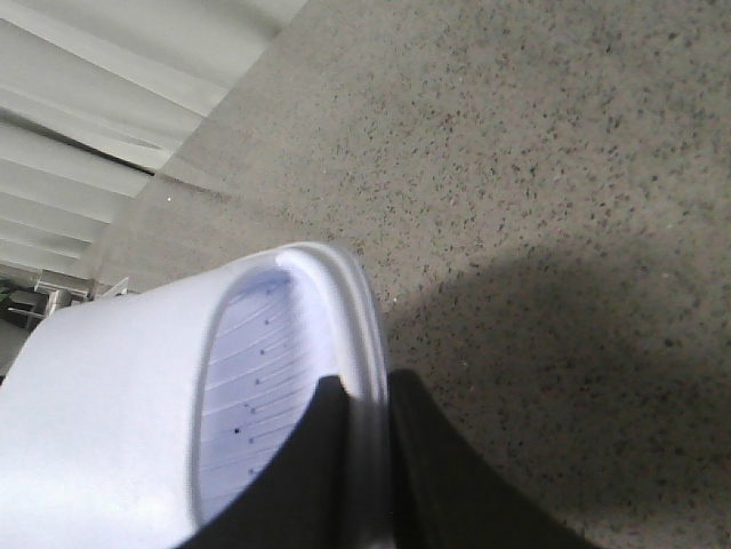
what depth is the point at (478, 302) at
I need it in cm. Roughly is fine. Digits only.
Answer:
26
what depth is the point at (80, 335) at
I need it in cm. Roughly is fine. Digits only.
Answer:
16
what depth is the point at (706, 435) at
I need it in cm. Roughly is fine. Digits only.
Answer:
17
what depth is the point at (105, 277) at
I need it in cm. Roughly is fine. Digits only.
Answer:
105
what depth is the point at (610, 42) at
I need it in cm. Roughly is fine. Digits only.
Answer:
24
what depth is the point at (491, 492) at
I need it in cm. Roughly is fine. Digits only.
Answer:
7
